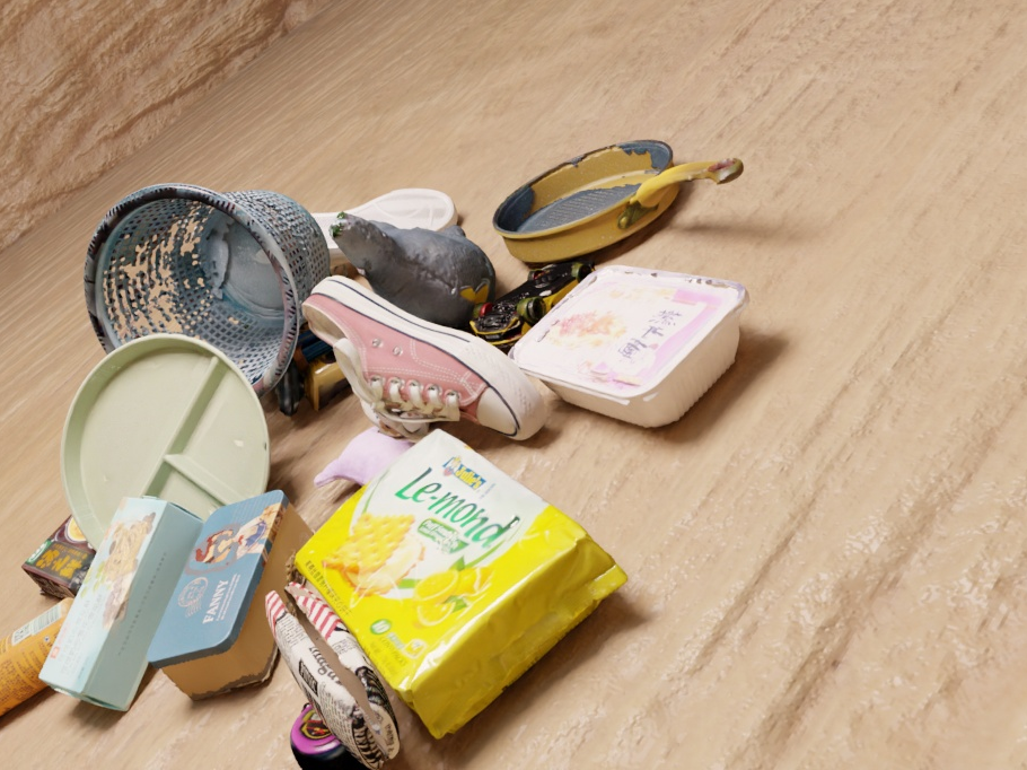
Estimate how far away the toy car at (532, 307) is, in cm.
98.2
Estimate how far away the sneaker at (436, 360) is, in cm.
87.5
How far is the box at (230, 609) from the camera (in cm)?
84.0
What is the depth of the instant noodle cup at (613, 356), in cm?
82.8
